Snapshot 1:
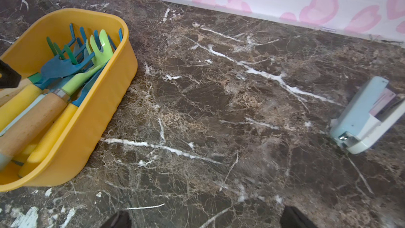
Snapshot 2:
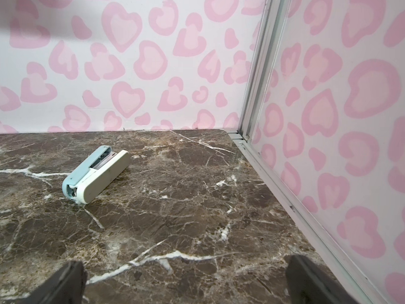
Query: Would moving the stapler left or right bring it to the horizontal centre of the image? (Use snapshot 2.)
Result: right
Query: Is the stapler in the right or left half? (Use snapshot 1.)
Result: right
